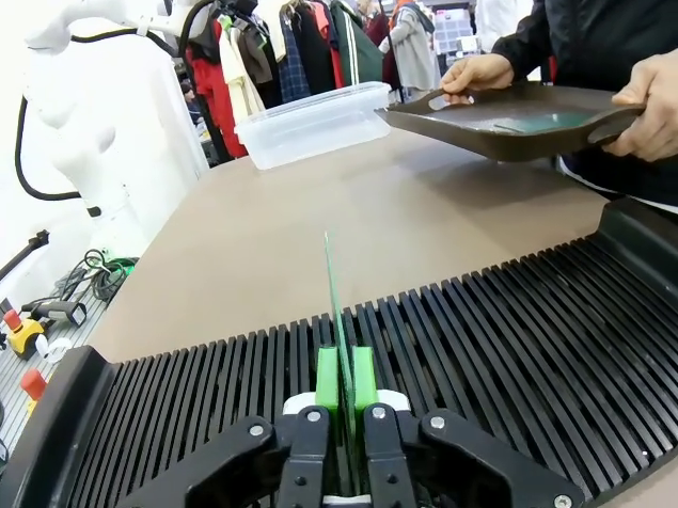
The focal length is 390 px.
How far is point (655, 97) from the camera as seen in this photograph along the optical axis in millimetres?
238

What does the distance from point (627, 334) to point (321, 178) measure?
0.516 m

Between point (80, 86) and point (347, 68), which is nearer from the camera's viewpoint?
point (80, 86)

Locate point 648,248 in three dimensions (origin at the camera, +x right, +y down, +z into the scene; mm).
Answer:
(219, -5, 210)

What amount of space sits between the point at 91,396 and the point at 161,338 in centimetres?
9.3

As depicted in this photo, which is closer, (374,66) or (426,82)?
(374,66)

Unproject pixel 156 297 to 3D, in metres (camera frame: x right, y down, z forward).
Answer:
(-0.205, 0.048, 0.398)

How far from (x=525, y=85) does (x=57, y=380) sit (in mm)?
735

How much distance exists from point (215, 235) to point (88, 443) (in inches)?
13.94

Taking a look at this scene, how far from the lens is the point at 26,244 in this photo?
1.106 meters

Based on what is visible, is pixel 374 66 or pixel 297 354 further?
pixel 374 66

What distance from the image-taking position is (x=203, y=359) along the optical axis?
0.855 feet

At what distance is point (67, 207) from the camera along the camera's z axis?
1.340 meters

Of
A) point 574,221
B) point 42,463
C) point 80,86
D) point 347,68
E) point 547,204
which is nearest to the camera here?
point 42,463

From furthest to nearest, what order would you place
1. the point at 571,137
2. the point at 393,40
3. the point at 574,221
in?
the point at 393,40 → the point at 574,221 → the point at 571,137

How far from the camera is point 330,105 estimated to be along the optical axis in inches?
27.97

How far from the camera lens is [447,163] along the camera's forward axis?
54.0 centimetres

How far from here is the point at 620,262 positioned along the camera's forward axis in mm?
232

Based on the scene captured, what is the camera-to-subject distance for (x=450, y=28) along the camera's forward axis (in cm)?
620.6

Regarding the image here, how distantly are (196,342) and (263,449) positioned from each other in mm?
228

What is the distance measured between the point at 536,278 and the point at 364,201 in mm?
273

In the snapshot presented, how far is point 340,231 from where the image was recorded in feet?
1.380

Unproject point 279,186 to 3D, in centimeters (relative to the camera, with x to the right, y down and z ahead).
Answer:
(-10.1, -11.5, 64.5)
